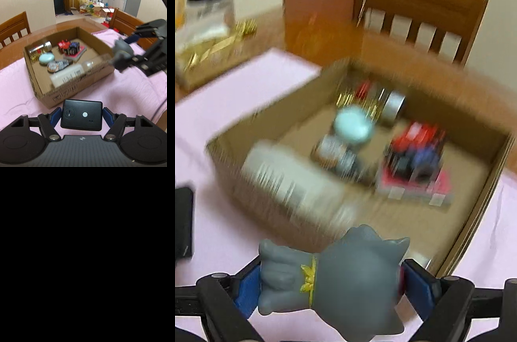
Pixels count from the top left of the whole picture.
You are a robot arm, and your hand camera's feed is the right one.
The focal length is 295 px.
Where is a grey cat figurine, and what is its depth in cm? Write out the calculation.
Location: (343, 279)
Edge pixels: (259, 277), (400, 286)
Size in pixels = √((400 - 259)² + (286 - 277)²) = 141 px
True size ≈ 6.2 cm
Distance from the camera = focal length · true size / size in pixels = 295 · 6.2 / 141 = 13.0 cm
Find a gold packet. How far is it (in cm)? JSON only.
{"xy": [204, 50], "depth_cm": 44.0}
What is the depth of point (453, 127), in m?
0.357
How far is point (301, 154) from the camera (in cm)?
34.7
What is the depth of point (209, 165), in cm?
34.9
